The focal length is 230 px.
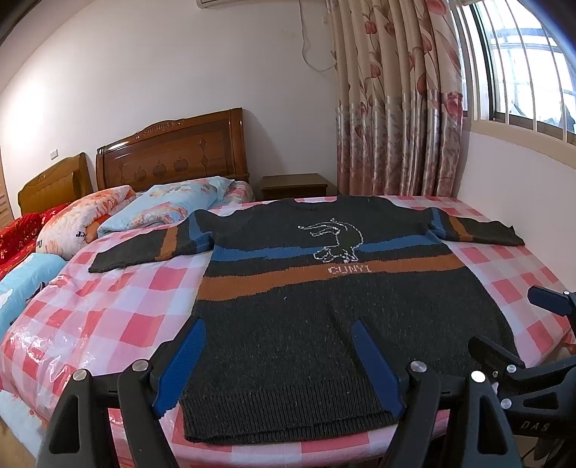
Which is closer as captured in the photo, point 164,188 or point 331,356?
point 331,356

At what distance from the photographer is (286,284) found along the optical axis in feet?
0.940

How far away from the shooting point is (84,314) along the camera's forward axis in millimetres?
238

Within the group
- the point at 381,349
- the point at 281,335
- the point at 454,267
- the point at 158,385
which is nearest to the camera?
the point at 158,385

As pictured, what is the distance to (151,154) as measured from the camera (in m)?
1.553

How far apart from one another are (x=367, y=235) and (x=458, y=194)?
512mm

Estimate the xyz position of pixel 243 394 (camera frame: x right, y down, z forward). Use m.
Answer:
(-0.036, 0.132, 0.156)

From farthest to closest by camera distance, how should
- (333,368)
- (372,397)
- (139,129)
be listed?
(139,129) > (333,368) > (372,397)

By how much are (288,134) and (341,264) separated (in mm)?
1597

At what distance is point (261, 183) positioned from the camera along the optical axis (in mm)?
1640

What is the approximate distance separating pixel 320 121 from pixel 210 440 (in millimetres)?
1869

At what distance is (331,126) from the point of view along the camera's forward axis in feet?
5.426

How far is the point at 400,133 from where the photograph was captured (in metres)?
0.816

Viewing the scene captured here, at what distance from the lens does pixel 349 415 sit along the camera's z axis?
5.27 inches

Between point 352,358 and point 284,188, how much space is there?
1.432m

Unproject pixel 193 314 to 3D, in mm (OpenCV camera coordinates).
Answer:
(-110, 93, 243)

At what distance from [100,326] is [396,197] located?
72.1 centimetres

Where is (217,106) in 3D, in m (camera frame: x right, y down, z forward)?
(-0.534, -1.005, 1.548)

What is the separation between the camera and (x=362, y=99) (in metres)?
1.098

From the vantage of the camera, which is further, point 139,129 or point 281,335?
point 139,129

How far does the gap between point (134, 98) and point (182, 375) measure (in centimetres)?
220.9

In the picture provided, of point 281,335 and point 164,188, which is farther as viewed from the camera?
point 164,188

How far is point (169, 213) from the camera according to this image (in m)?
0.841
